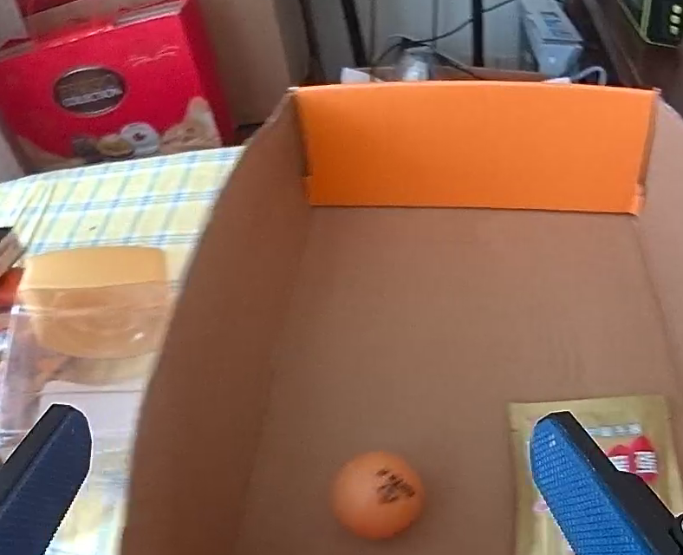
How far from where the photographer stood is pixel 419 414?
0.264 m

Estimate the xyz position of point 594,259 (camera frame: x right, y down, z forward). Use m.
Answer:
(0.162, -0.010, 0.314)

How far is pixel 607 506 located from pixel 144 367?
0.279m

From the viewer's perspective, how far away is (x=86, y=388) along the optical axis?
28.9 cm

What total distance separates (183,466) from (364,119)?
0.226 meters

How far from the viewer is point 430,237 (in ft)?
1.125

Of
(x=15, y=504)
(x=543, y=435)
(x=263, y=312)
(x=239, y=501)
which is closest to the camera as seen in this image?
(x=15, y=504)

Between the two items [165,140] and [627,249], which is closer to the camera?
[627,249]

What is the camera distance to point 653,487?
0.209 metres

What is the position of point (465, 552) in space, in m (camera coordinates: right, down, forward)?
(0.057, 0.124, 0.214)

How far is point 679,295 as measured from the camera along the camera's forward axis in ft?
0.870

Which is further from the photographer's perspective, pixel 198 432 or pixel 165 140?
pixel 165 140

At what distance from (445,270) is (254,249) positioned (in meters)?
0.118

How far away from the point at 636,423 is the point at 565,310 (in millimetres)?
82

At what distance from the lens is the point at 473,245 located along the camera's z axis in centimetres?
33.4

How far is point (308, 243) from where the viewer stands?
13.83 inches

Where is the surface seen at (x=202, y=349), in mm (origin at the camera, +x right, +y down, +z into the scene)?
(-60, 31, 223)

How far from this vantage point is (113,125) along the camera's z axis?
0.671 m

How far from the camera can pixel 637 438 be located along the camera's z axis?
0.228 metres

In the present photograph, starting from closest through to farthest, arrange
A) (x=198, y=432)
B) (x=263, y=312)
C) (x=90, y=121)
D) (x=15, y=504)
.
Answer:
(x=15, y=504), (x=198, y=432), (x=263, y=312), (x=90, y=121)

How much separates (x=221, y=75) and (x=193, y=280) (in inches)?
22.95

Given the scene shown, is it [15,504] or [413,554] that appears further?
[413,554]

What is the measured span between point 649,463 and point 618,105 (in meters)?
0.207
